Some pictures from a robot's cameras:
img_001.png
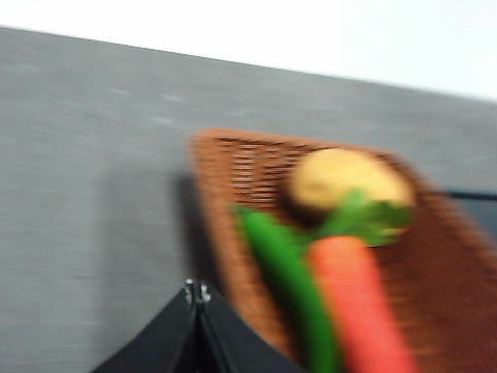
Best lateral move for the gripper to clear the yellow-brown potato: left.
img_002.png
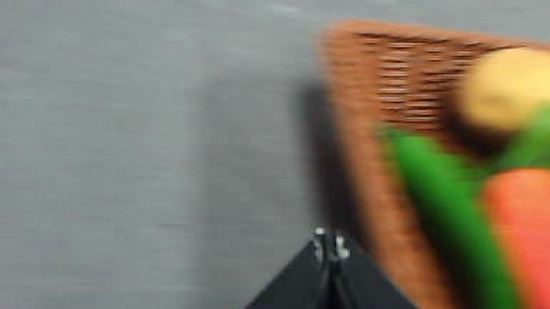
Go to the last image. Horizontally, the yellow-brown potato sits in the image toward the right.
